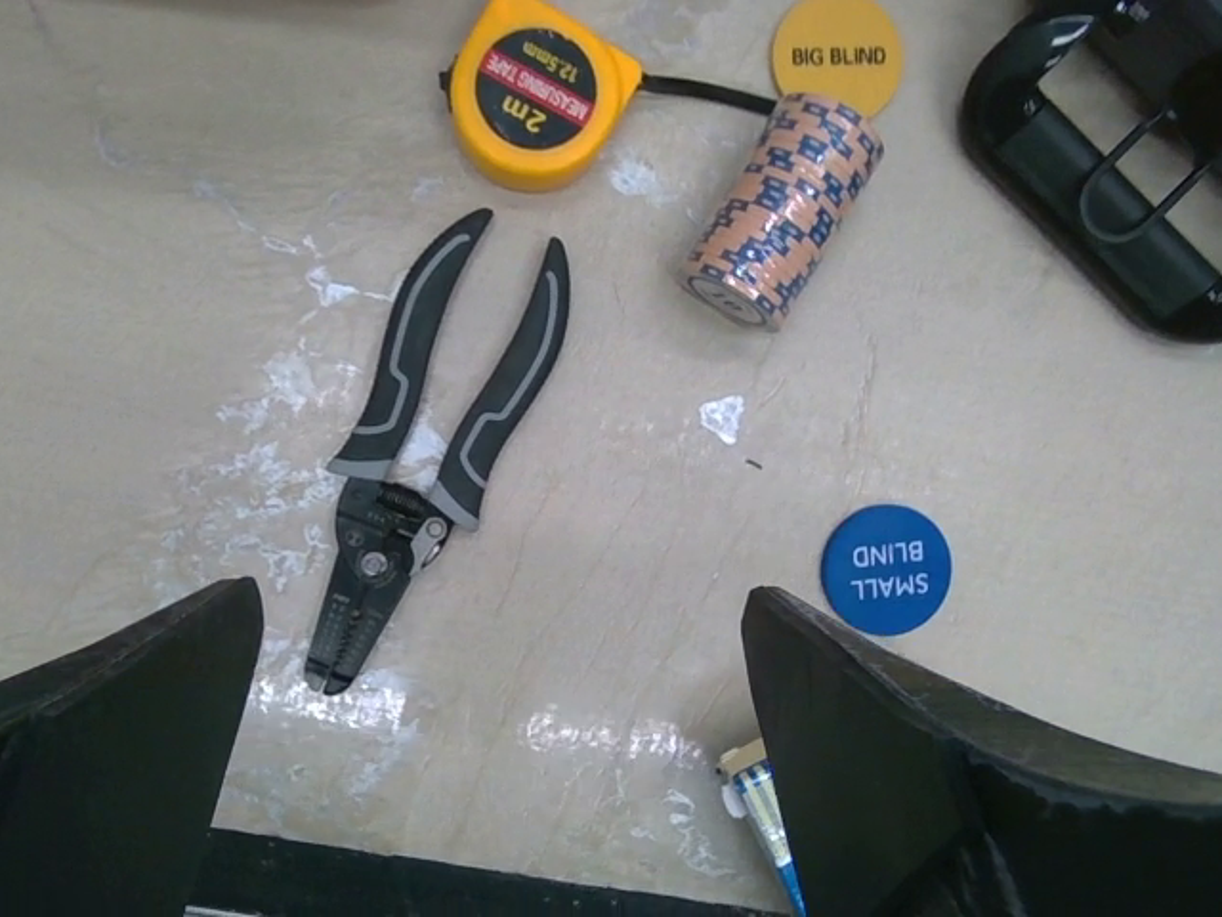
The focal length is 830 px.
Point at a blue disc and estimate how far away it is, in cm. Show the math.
Location: (888, 570)
Edge pixels: (820, 571), (951, 571)
Size in the image = 951 - 820 = 131 px
Actual size ~ 5.0 cm
Distance = focal length * actual size / size in the image = 830 * 5.0 / 131 = 31.7 cm
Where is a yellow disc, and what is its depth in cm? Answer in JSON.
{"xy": [835, 60], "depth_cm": 29.5}
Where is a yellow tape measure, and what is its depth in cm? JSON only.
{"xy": [543, 90], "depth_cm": 27.2}
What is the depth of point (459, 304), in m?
0.294
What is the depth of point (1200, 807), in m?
0.049
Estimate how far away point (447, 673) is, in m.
0.300
